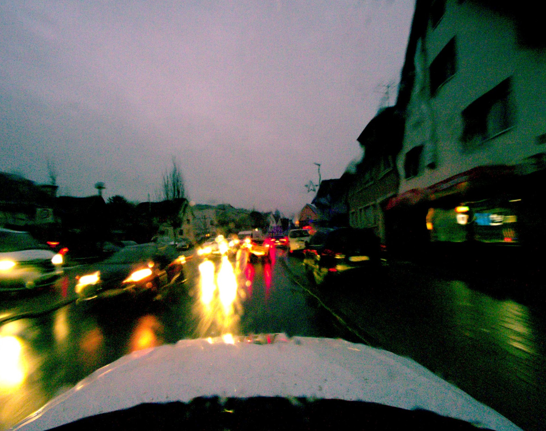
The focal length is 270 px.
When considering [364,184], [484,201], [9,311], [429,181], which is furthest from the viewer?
[364,184]

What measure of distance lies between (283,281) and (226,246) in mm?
11245

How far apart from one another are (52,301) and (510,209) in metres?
12.5

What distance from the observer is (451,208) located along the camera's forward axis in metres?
10.3

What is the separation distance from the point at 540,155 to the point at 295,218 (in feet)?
96.6

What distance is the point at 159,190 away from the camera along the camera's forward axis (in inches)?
829

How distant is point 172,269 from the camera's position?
24.4 feet

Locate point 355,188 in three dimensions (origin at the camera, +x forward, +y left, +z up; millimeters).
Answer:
(24025, -7057, 2213)

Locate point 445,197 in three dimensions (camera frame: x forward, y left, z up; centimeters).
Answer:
(1051, -635, 64)

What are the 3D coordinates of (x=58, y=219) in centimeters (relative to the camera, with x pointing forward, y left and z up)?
(1553, 1320, -24)

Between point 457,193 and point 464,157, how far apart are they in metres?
1.19

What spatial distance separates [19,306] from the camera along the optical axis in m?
6.16

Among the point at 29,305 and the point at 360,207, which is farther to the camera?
the point at 360,207

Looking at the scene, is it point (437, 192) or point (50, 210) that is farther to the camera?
point (50, 210)

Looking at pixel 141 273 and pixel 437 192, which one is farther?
pixel 437 192

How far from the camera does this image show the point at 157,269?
6733 mm

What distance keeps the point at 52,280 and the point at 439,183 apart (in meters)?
12.4

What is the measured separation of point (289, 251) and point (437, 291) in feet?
43.7

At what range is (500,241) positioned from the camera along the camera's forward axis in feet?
26.1

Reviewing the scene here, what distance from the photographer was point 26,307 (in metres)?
6.04

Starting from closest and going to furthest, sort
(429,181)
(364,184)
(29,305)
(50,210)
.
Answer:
(29,305), (429,181), (50,210), (364,184)

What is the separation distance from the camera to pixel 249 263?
17.3 metres

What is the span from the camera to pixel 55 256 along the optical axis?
26.3 feet
